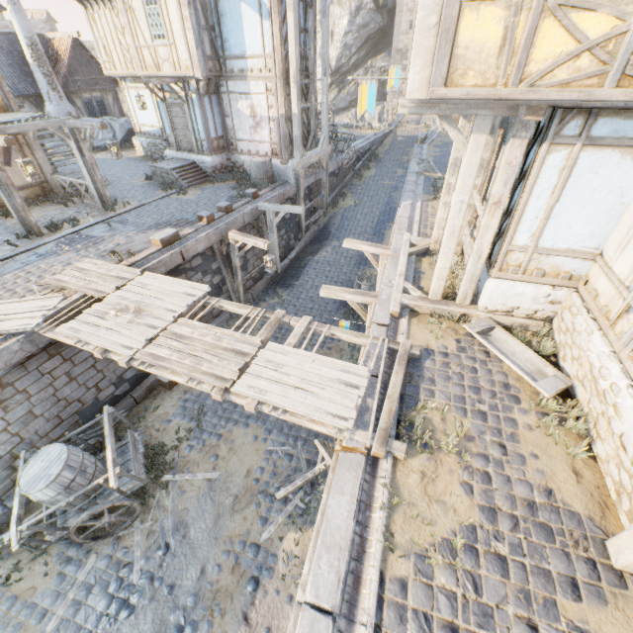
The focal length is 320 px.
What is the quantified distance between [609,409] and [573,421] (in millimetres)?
496

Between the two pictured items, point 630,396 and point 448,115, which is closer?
point 630,396

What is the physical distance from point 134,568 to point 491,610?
645 cm

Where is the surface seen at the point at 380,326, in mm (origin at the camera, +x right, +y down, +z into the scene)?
(1324, 215, 6566)

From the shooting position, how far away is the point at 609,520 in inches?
153

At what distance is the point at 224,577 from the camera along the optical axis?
612cm

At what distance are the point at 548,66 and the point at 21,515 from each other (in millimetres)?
10690

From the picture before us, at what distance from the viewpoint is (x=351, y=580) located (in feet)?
11.3

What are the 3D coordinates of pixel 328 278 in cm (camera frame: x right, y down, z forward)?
(56, -172, 1432)

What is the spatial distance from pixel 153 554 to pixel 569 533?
23.6 ft

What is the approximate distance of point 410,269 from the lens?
8461 millimetres

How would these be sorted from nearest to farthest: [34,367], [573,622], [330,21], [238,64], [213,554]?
1. [573,622]
2. [213,554]
3. [34,367]
4. [238,64]
5. [330,21]

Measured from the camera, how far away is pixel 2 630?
5.58 metres

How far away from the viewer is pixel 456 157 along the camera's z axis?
300 inches

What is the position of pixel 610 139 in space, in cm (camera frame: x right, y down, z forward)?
(431, -259, 464)

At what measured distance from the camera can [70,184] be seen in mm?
13914

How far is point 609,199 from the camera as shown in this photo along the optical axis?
16.7 feet

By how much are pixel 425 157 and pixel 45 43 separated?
26.8 meters

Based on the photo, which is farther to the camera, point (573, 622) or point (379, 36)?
point (379, 36)

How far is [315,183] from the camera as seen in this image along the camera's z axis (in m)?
16.8

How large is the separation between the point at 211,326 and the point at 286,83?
39.5ft

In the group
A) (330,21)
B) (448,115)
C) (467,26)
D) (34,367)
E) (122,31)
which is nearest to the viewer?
(467,26)

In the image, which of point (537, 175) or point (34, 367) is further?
point (34, 367)
